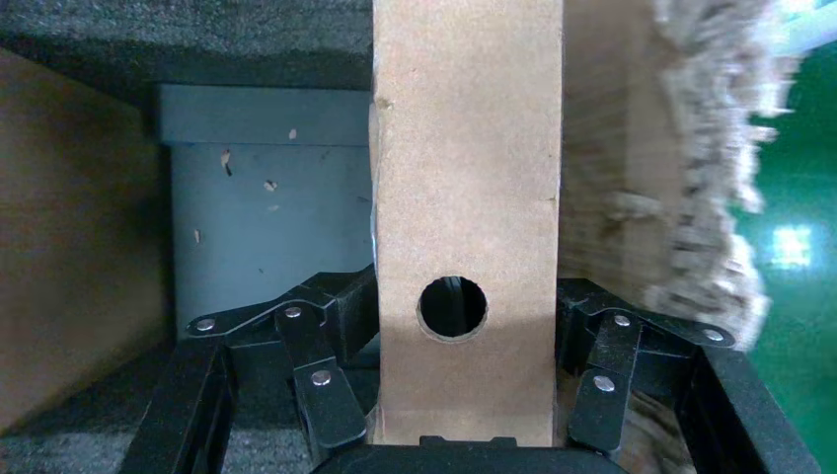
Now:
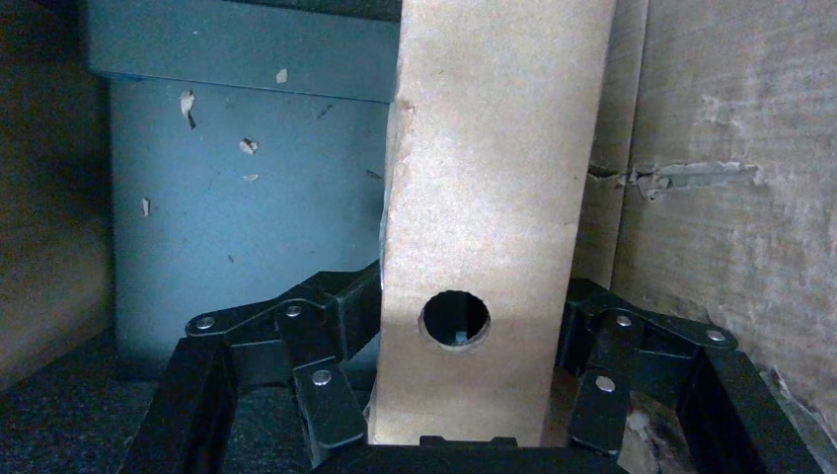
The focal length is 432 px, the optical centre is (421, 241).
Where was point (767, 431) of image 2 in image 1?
on the gripper
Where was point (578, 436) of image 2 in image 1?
on the gripper
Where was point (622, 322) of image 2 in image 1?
on the gripper
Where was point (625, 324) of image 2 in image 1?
on the gripper
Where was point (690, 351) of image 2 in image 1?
on the gripper
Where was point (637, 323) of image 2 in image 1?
on the gripper
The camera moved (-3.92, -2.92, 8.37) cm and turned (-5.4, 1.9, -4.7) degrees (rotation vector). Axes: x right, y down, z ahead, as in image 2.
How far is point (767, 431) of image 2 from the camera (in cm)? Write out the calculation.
In image 1: it moves with the camera, so can't triangulate
Depth by eye ≈ 7.9 cm
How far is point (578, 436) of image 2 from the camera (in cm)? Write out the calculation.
In image 1: it moves with the camera, so can't triangulate
Depth by eye ≈ 7.7 cm
